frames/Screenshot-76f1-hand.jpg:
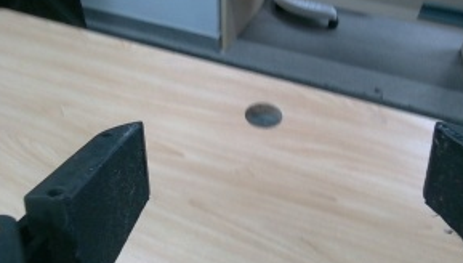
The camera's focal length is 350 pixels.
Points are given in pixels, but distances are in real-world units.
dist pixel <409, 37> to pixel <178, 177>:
1836 millimetres
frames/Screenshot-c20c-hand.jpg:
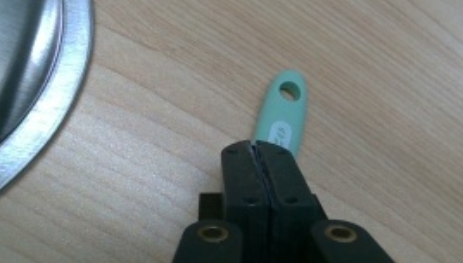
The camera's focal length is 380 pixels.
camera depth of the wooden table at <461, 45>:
158 millimetres
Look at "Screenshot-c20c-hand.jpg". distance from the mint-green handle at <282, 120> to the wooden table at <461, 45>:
95 millimetres
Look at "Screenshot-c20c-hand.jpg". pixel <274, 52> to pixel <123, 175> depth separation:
25 millimetres
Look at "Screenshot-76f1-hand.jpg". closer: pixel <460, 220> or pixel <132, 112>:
Pixel <460, 220>
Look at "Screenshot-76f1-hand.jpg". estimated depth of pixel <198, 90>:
493 millimetres
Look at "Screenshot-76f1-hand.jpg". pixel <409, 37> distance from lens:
1802 millimetres
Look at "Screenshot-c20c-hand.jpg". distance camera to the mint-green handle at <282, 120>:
115 millimetres
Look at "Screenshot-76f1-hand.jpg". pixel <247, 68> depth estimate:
1547 millimetres
